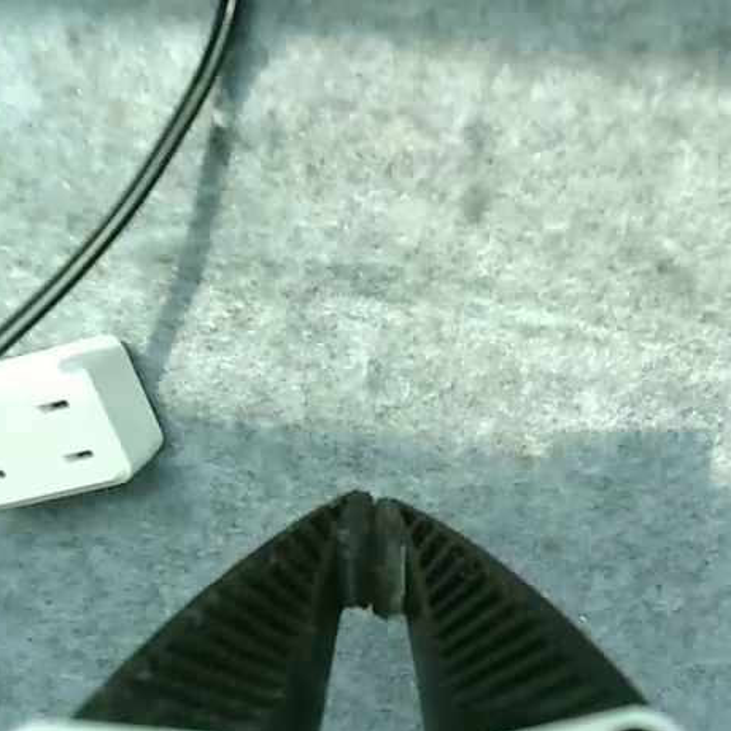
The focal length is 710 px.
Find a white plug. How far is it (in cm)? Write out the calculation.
Position in the image: (37, 428)
Endpoints: (11, 360), (47, 500)
Span in pixels = √((47 - 11)² + (500 - 360)²) = 145 px
Real span ≈ 3.1 cm
Distance = focal length × real span / span in pixels = 710 × 3.1 / 145 = 15.2 cm
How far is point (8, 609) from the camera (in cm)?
19.2
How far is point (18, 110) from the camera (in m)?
0.153
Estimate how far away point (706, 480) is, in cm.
17.2
